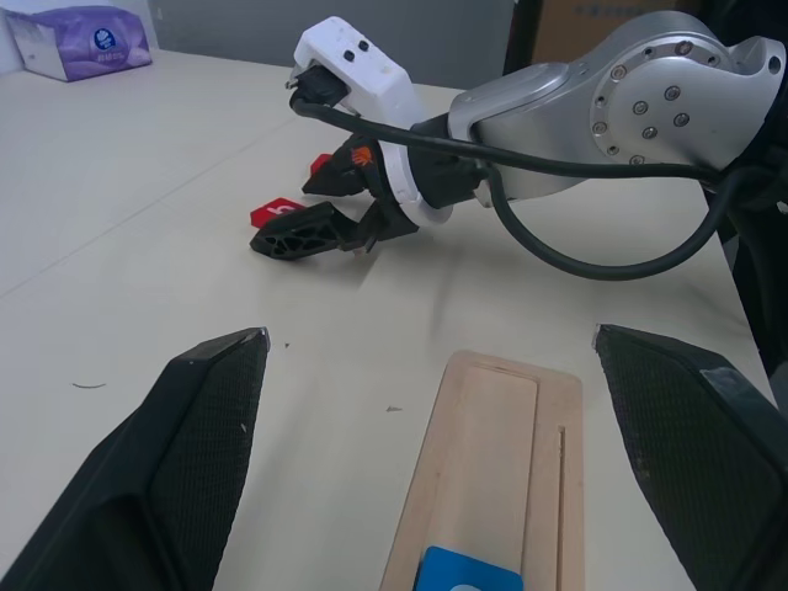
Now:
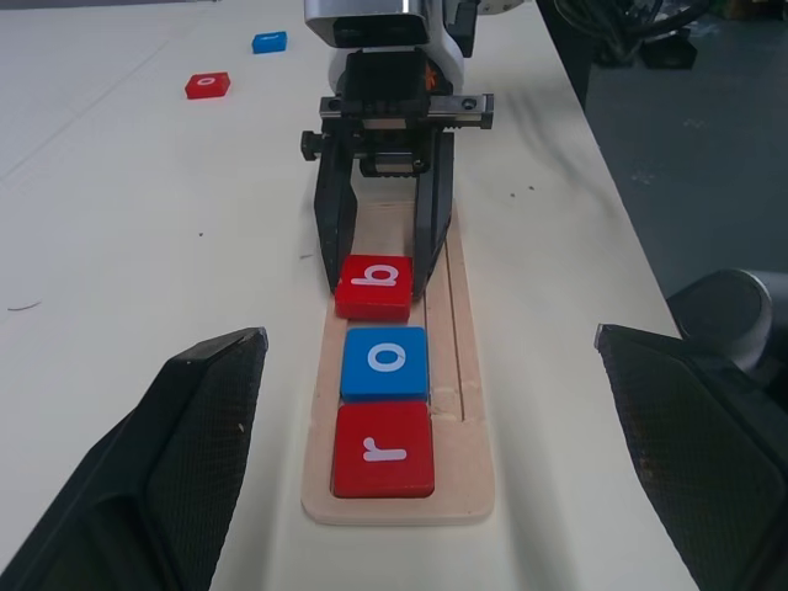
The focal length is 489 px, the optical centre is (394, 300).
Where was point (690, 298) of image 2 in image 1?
out of view
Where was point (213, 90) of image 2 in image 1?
hidden
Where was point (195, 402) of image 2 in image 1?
on the gripper
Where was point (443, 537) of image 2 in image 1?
out of view
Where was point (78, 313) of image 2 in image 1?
hidden
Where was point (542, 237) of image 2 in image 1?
hidden
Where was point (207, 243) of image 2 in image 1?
[293, 360]
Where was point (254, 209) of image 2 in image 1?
[350, 330]
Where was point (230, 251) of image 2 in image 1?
[315, 379]
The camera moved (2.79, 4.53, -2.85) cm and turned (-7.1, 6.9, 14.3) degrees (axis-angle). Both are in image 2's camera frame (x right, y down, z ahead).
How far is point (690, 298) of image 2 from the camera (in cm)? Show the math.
Match in image 1: out of view, so can't triangulate
Depth ≈ 37.2 cm
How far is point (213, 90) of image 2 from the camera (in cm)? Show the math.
Match in image 1: hidden, so can't triangulate
Depth ≈ 39.2 cm
